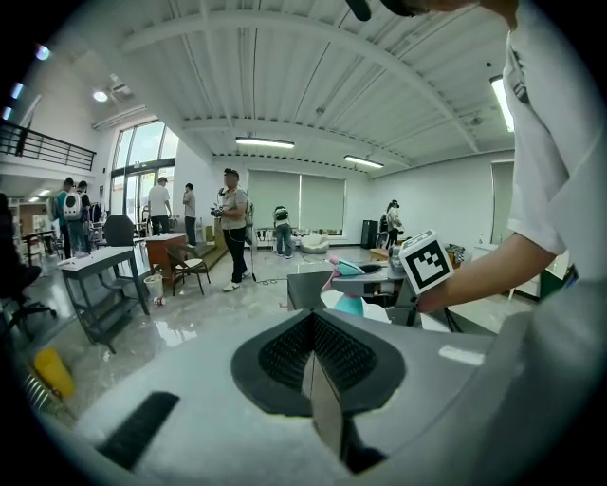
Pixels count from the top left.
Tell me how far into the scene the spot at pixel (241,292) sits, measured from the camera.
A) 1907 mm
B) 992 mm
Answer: A
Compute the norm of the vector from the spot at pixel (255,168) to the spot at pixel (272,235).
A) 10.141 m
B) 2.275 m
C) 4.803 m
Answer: B
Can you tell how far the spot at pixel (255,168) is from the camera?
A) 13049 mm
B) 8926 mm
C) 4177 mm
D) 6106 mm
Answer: C
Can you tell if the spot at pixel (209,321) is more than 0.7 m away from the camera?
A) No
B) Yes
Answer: B
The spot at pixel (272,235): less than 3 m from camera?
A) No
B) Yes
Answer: A
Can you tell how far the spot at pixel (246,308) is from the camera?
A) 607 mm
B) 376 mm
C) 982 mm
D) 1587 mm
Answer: D
